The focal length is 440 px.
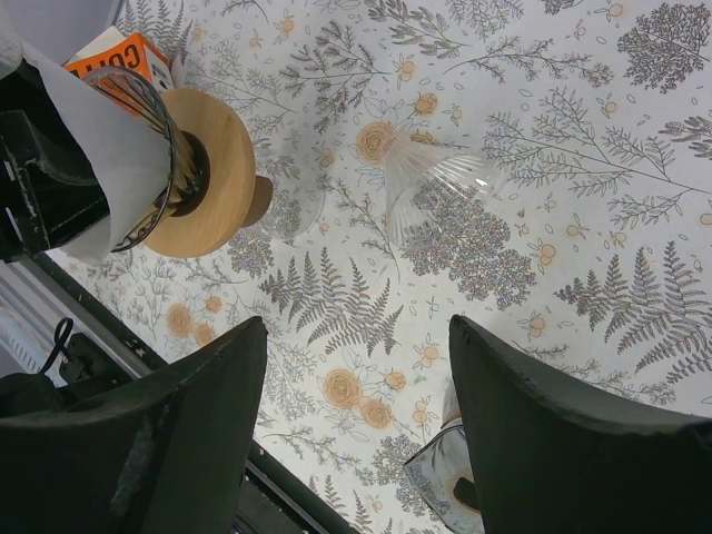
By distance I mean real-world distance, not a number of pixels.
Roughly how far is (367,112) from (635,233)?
0.812 feet

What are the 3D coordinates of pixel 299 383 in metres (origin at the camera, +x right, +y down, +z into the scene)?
(-0.062, 0.114, 0.447)

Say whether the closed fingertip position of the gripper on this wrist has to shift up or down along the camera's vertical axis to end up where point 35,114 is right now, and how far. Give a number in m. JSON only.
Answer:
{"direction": "up", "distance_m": 0.097}

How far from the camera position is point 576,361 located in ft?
1.141

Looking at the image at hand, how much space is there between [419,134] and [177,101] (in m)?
0.200

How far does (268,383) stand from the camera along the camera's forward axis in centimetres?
46.1

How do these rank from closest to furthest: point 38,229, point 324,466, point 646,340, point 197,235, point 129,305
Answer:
1. point 38,229
2. point 197,235
3. point 646,340
4. point 324,466
5. point 129,305

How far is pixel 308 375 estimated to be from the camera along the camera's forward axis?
44.2 centimetres

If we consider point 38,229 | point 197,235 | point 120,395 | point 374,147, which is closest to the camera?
point 120,395

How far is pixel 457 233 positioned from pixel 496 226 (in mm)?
33

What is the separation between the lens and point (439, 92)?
38.0 cm

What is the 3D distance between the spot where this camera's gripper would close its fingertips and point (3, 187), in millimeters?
175

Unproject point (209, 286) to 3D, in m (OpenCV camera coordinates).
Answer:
(-0.168, 0.016, 0.485)

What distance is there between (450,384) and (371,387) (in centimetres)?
7.6

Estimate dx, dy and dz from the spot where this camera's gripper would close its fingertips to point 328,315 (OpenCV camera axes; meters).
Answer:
(-0.029, 0.024, 0.282)

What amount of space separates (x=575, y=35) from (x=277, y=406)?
433 mm

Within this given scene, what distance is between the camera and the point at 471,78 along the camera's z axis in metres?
0.369

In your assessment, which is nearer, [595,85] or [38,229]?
[38,229]

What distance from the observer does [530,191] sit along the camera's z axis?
35.6cm

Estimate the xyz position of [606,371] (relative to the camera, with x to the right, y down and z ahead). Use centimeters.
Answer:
(19.4, 7.8, 34.0)

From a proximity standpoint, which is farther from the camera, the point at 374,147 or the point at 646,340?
the point at 374,147

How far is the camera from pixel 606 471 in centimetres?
5.4

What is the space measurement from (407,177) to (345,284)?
11.6cm

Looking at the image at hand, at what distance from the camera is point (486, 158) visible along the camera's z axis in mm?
367

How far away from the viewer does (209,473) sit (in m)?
0.094

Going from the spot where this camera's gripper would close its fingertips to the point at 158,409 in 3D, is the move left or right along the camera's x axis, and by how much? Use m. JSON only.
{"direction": "left", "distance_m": 0.032}

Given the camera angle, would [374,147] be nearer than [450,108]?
No
